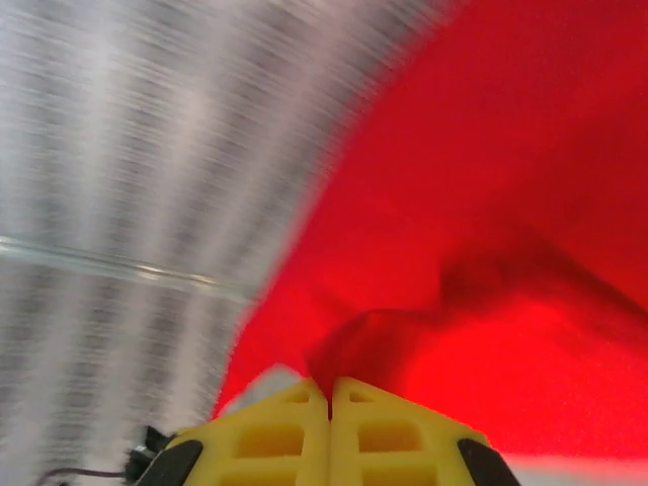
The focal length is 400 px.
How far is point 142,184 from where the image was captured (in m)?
0.76

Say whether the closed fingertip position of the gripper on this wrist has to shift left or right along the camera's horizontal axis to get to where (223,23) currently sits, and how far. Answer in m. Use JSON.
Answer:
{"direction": "left", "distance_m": 0.132}

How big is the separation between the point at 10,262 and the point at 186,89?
0.60m

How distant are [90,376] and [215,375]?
26.0 cm

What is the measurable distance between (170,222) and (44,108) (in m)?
0.31

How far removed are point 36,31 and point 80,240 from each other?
0.49 metres

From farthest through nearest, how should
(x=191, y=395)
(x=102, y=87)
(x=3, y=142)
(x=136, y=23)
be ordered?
(x=191, y=395) > (x=3, y=142) > (x=102, y=87) > (x=136, y=23)

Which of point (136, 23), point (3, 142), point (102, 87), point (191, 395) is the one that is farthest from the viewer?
point (191, 395)

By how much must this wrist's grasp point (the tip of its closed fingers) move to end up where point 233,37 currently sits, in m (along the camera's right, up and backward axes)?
(-0.122, 0.316, -0.437)

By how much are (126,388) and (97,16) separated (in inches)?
27.38

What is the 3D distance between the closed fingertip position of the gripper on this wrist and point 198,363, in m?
0.93

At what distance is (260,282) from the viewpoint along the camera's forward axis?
1.08 m

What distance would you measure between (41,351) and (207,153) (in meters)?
0.54

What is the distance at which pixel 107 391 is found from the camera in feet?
2.69

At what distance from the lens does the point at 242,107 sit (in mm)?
623

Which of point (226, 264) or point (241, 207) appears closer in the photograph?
point (241, 207)

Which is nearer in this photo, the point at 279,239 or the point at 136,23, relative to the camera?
the point at 136,23

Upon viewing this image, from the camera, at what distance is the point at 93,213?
815 millimetres

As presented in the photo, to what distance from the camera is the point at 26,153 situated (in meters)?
0.68

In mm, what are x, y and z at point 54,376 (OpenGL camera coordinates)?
(-540, -258, -788)

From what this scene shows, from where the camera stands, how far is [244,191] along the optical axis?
2.570 ft

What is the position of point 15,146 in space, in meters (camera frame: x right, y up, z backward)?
(-0.519, 0.170, -0.663)

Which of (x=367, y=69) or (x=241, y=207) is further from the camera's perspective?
(x=241, y=207)

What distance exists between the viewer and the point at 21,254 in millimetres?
870

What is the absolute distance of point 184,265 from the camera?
996mm

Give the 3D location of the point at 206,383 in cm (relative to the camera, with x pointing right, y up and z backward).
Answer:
(-27.5, -31.6, -92.2)

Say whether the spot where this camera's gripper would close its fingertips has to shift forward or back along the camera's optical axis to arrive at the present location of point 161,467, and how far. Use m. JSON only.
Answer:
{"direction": "back", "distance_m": 0.033}
